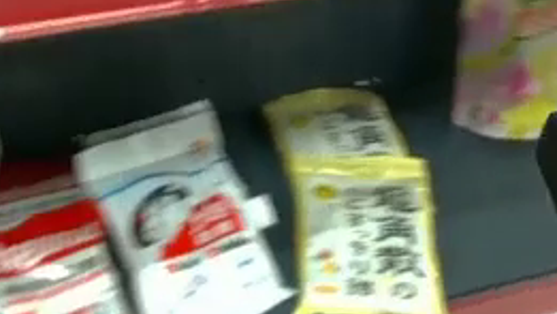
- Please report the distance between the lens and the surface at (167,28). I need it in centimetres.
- Roughly 69.8cm from the viewpoint.
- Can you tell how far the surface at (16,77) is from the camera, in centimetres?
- Its depth is about 67.4cm.
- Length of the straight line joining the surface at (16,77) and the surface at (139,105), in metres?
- About 0.137m.
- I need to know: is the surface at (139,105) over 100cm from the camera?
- No
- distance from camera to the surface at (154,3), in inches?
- Roughly 11.8in from the viewpoint.
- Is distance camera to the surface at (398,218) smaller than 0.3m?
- No
